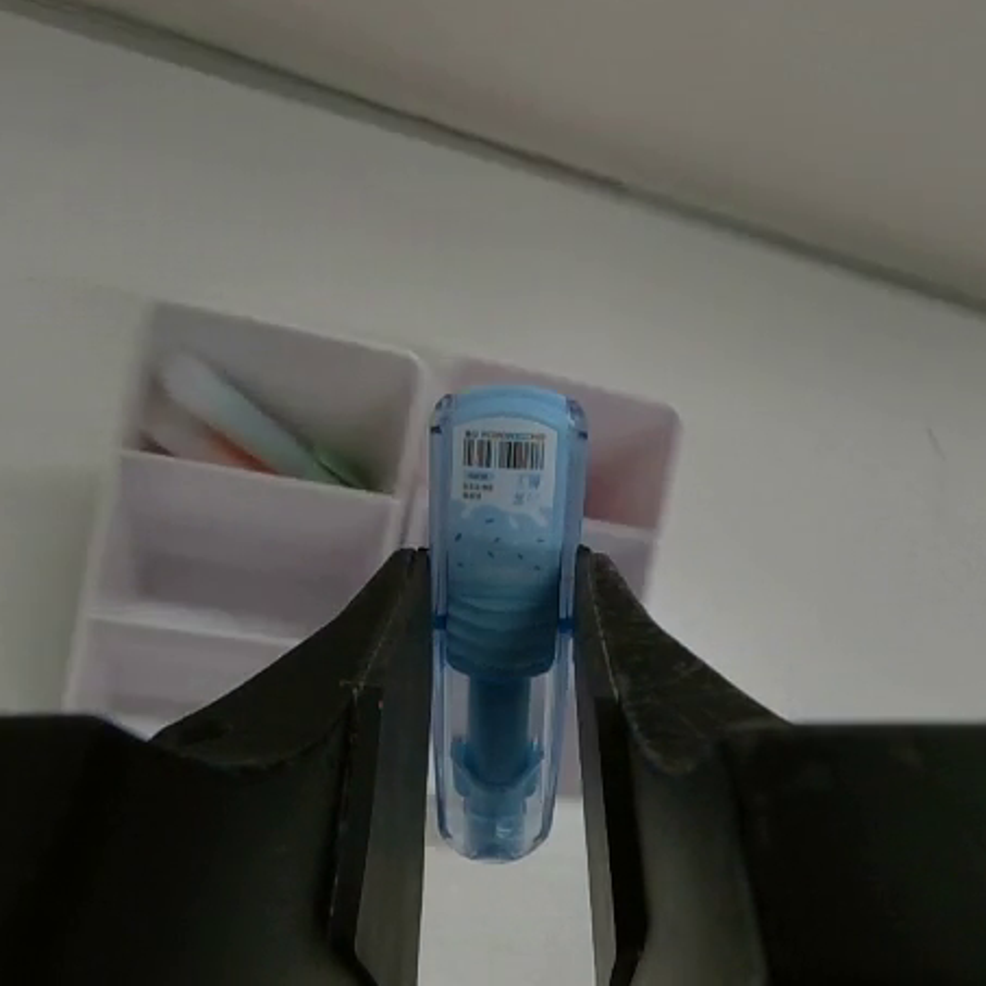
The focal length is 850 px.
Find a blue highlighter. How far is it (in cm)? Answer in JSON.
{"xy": [508, 447], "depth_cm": 13.8}
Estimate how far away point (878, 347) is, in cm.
58.6
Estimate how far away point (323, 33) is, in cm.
48.3
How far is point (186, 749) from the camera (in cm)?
6.7
